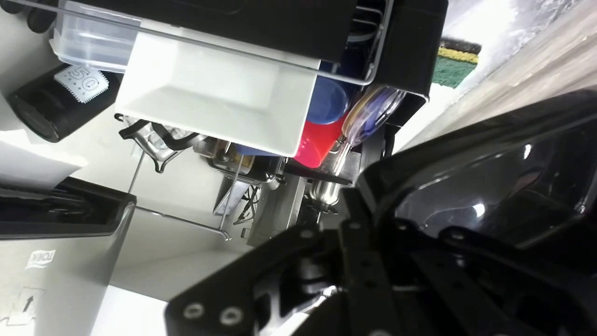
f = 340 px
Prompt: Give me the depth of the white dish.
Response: Approximately 34.0 cm

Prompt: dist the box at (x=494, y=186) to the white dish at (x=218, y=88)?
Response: Approximately 25.9 cm

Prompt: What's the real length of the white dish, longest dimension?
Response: Approximately 18.1 cm

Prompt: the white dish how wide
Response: Approximately 8.4 cm

